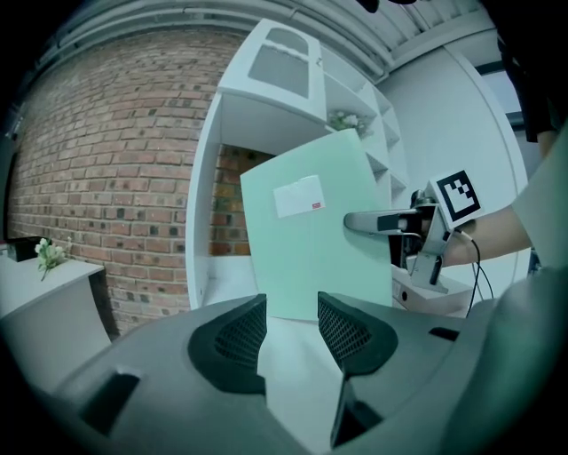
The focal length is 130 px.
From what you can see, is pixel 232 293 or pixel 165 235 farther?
pixel 165 235

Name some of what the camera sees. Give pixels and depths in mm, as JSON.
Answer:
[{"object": "white paper label", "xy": [300, 196], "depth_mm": 224}]

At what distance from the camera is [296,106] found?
275 mm

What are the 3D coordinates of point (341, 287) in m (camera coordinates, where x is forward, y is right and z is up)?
(0.199, 0.086, -0.096)

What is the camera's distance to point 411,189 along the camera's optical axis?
63.2cm

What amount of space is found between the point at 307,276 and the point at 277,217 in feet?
0.394

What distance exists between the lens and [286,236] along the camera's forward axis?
24.1cm

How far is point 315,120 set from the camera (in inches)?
12.37

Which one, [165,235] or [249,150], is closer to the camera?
[165,235]

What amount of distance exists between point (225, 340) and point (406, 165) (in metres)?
1.049

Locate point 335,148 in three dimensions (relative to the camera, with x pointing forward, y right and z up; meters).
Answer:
(0.194, 0.078, 0.130)

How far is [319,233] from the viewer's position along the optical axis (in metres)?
0.213

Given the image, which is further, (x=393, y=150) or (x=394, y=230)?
(x=393, y=150)

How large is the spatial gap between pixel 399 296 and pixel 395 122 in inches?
42.47

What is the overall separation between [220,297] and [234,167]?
1.609 ft

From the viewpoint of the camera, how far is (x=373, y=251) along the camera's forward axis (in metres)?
0.173

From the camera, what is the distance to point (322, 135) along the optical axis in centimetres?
37.6

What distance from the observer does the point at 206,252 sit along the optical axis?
1.239 ft
